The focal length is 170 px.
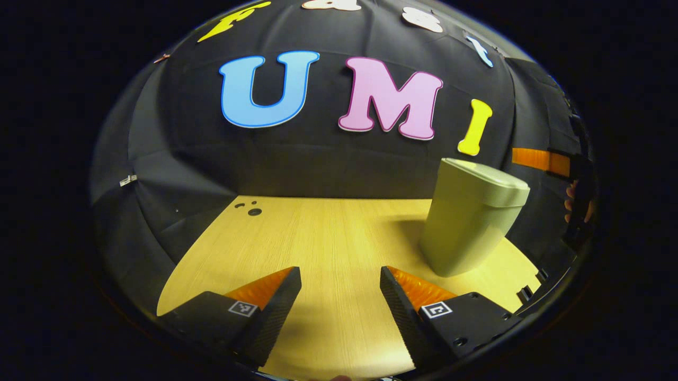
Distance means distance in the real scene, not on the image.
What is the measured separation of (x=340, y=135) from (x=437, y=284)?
0.573 meters

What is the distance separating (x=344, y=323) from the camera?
0.760ft

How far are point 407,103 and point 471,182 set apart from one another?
387 mm

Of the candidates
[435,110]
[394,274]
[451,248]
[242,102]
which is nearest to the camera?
[394,274]

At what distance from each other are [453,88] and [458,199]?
0.506 metres

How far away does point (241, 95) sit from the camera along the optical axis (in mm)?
385

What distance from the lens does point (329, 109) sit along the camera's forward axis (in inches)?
18.57

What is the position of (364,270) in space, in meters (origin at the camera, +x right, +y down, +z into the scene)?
(0.060, 0.200, 0.369)

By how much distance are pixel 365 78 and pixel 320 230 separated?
1.857 feet

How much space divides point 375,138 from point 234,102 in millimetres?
502

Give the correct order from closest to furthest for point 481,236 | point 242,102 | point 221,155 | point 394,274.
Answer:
point 394,274 → point 481,236 → point 242,102 → point 221,155

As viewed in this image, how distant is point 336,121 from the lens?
499 millimetres

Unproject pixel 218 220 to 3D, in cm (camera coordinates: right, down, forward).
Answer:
(-43.1, 9.6, 49.0)

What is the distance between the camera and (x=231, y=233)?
44.0 cm

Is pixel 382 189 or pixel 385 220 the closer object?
pixel 385 220

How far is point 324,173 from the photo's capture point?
616mm

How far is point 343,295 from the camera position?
0.978ft

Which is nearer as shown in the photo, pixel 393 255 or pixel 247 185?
pixel 393 255

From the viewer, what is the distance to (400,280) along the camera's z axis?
0.387 feet

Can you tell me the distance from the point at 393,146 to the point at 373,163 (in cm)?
10.4

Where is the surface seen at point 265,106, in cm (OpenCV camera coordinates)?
(-23.4, -32.5, 43.2)

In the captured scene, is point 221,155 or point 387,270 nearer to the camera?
point 387,270

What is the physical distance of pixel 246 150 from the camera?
1.709 ft
